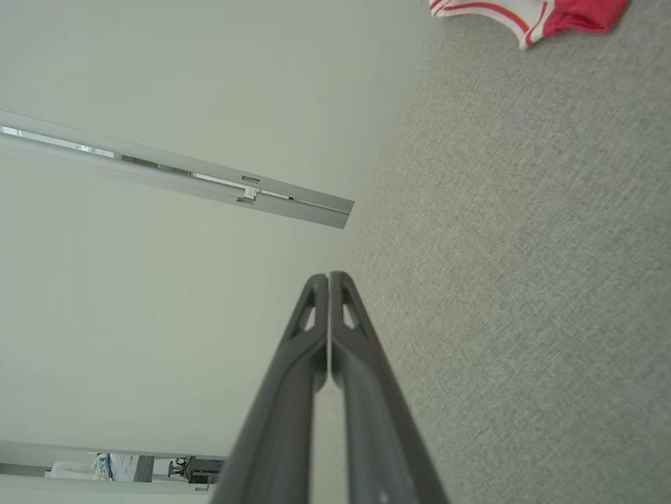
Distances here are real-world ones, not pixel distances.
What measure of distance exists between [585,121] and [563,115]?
0.045ft

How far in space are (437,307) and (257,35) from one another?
606 millimetres

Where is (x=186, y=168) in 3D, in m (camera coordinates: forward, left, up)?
(0.732, 0.308, 0.173)

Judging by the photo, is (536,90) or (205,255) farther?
(205,255)

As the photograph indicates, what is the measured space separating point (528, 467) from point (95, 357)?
3.648 feet

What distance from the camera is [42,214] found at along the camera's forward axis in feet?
2.378

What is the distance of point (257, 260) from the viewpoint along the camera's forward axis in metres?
0.875

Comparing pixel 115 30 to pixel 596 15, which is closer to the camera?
pixel 596 15

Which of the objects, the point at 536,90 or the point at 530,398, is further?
the point at 536,90

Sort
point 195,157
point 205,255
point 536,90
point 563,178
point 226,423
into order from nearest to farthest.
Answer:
point 563,178 < point 536,90 < point 195,157 < point 205,255 < point 226,423

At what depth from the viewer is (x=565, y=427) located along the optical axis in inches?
5.88

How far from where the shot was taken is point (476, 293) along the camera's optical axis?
0.679 ft

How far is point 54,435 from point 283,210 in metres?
1.093

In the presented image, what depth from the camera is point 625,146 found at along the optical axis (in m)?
0.148

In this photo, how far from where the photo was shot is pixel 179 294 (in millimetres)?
894

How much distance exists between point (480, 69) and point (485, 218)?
0.365 feet

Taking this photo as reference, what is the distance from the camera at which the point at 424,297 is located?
0.823ft

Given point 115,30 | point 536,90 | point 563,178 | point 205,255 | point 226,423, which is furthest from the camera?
point 226,423

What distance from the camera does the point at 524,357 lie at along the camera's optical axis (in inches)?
6.78

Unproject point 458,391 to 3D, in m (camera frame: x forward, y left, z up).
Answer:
(0.205, -0.068, -0.078)

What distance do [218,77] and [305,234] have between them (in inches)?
14.74

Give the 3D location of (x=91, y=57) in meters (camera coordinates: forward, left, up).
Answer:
(0.605, 0.430, 0.343)

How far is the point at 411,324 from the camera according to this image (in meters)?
0.258
